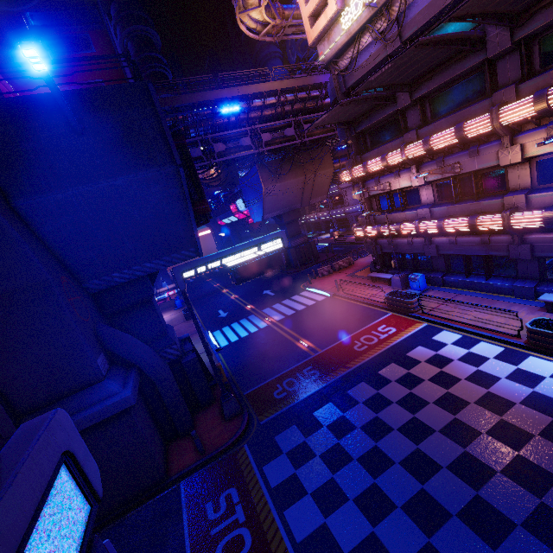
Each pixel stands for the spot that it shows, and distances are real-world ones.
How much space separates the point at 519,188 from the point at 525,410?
1038 centimetres

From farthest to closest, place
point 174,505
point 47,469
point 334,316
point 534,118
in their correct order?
1. point 334,316
2. point 534,118
3. point 174,505
4. point 47,469

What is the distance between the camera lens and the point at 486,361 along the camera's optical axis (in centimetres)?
1144

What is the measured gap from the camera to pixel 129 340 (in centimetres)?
1138

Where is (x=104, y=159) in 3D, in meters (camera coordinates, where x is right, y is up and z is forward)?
(-5.46, 3.71, 8.76)

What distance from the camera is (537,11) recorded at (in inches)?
416

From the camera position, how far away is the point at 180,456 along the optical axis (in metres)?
11.3

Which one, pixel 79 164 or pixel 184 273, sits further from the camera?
pixel 184 273

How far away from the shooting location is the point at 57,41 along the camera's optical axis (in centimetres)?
5491

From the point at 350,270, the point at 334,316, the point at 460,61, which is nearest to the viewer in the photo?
the point at 460,61

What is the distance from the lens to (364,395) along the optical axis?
1173cm

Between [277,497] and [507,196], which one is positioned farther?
[507,196]

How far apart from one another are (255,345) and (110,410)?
11012 millimetres

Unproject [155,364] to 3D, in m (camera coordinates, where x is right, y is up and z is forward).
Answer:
(-5.13, -3.71, 11.69)

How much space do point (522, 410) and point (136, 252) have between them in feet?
49.2

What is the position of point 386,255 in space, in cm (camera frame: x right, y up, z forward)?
(917, 176, 2302)

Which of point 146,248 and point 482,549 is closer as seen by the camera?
point 482,549

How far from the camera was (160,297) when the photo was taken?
48.6m

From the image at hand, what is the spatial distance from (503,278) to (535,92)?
9136mm

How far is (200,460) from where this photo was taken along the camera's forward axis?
35.4 feet

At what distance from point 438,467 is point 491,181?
1408 cm

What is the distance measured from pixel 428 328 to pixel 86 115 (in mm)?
17276

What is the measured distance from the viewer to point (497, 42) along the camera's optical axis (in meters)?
11.8
